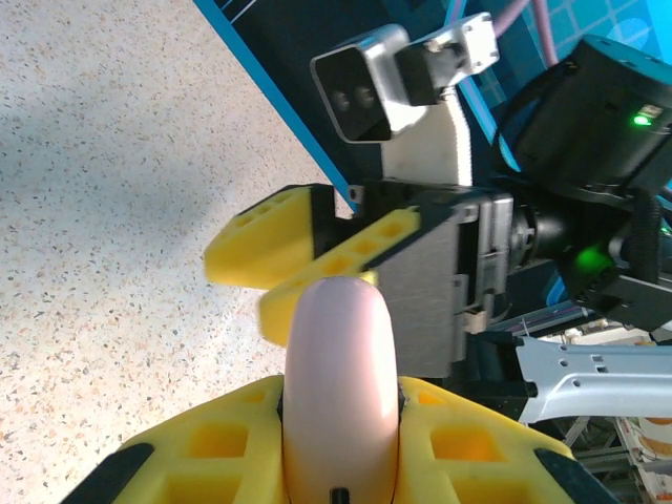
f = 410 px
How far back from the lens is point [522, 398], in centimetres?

The camera is 32.9 cm from point [522, 398].

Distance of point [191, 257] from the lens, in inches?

The depth is 12.2 in.

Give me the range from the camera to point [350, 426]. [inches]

2.5 in from the camera.

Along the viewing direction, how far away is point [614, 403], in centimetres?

Roughly 33.8 cm from the viewpoint.

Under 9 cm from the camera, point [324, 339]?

yes

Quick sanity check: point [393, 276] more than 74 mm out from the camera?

yes

